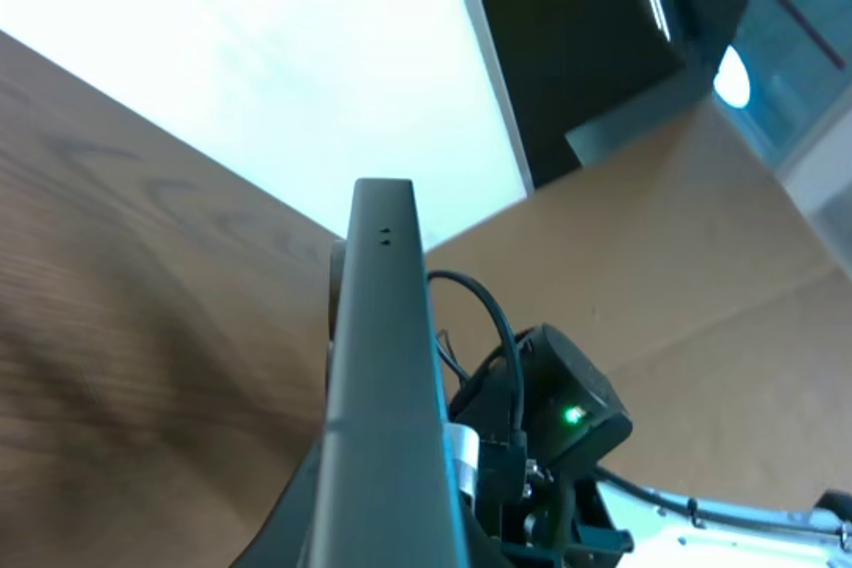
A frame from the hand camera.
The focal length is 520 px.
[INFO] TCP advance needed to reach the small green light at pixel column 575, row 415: 0.116 m
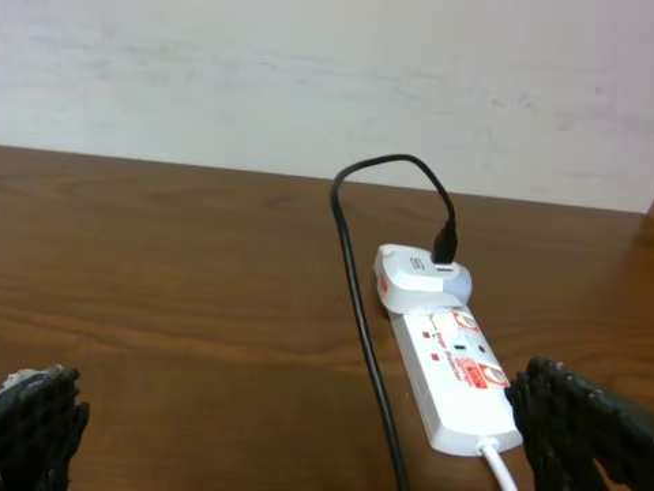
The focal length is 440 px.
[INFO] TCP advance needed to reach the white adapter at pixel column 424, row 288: 0.228 m
